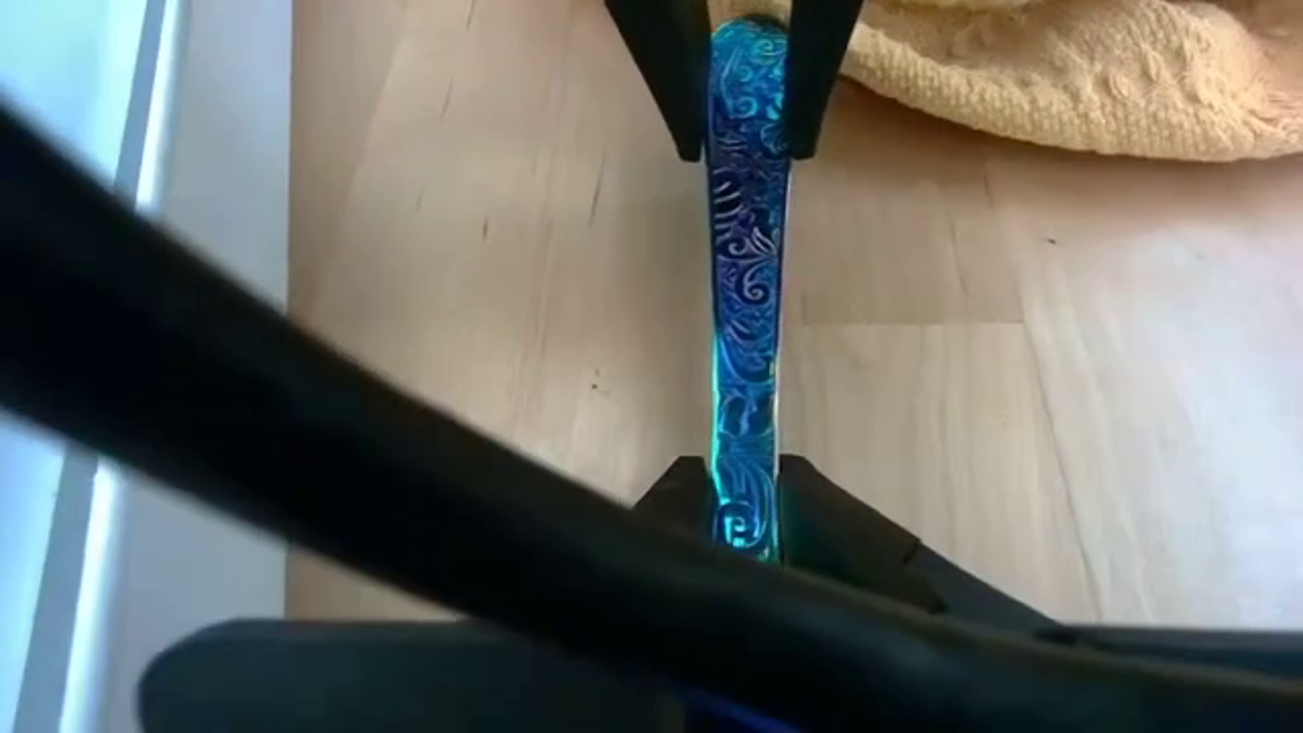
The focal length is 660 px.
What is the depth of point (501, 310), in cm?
13.2
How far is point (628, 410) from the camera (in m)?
0.121
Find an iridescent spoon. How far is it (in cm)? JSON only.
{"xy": [748, 163], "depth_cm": 12.0}
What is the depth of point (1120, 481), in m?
0.109
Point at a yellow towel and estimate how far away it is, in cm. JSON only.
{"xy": [1120, 78], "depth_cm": 12.5}
